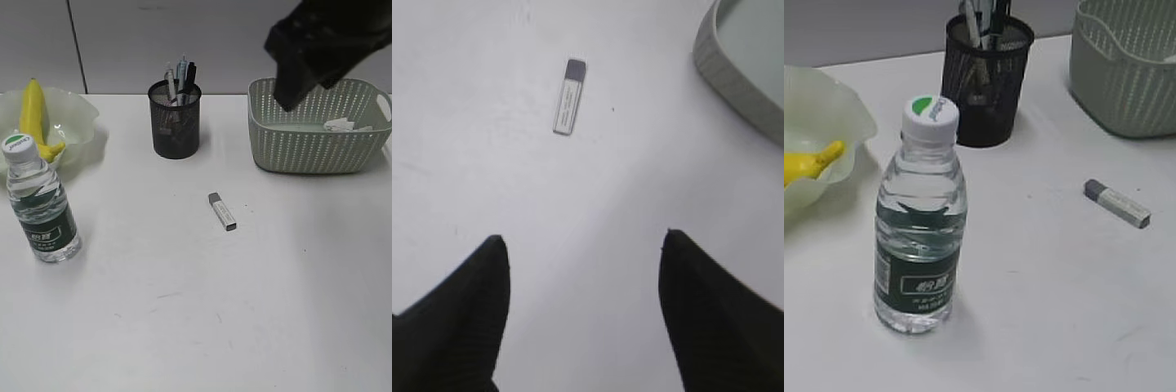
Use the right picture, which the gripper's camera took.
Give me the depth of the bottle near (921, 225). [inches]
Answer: 15 inches
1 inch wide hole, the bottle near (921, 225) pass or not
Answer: no
